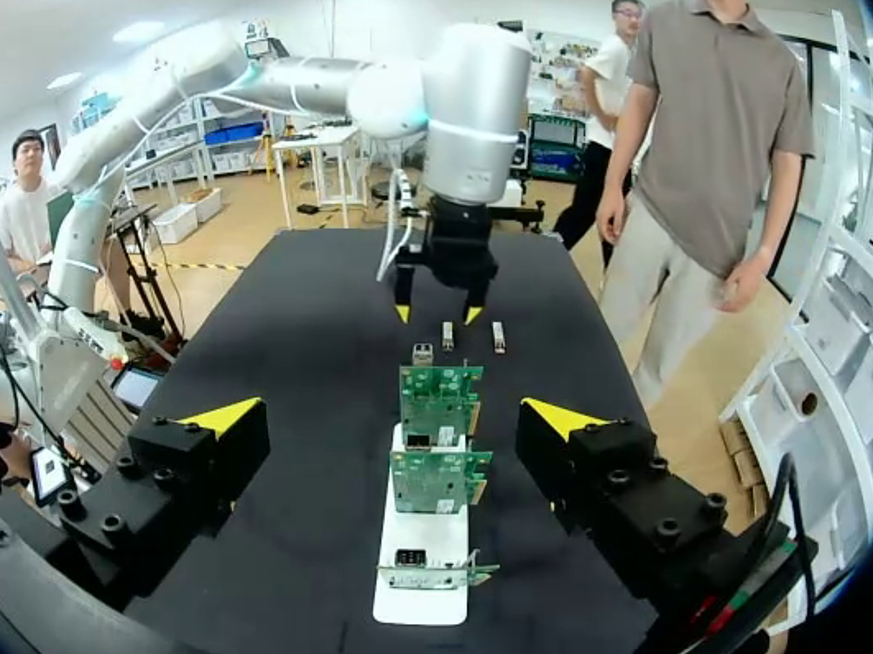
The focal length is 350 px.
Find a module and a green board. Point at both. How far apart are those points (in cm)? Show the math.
Module: pixel (439, 400), depth ≈ 27.7 cm
Green board: pixel (436, 482), depth ≈ 21.9 cm
Gap in the image plane ≈ 4.5 cm
Depth gap = 27.7 - 21.9 = 5.8 cm
Straight-line distance = √(gap in the image plane² + depth gap²) = √(4.5² + 5.8²) = 7.3 cm
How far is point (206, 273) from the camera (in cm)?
208.4
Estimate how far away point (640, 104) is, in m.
0.565
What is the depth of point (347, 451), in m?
0.346
